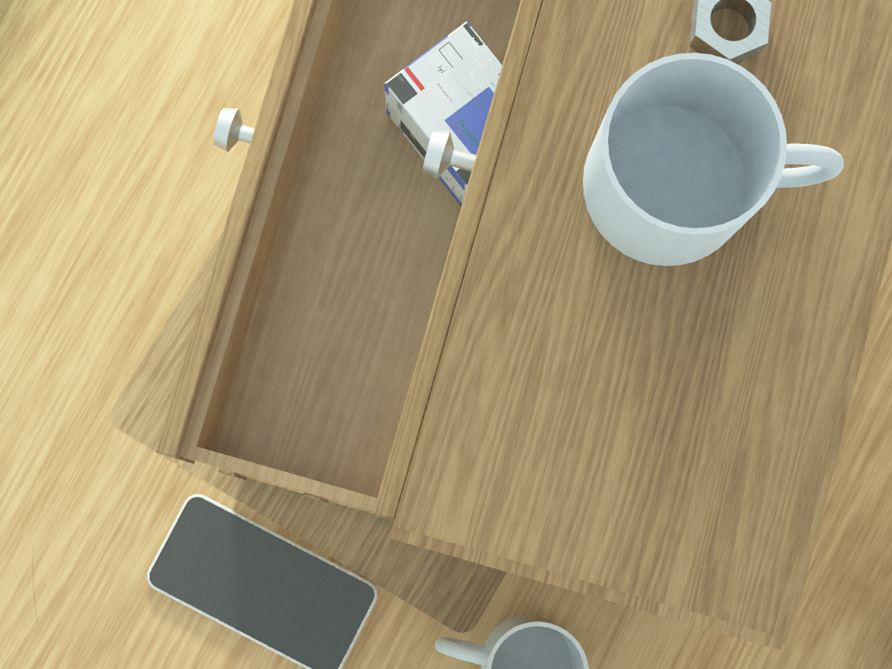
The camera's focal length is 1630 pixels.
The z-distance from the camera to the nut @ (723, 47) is 0.9 m.
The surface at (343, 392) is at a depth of 1.0 m.
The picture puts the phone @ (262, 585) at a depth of 1.2 m.
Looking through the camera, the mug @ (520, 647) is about 1.2 m away.
